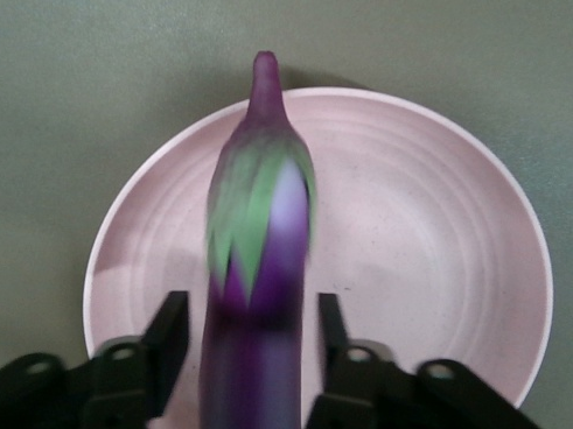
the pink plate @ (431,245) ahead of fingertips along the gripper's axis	2 inches
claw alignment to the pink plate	right 3 inches and up 1 inch
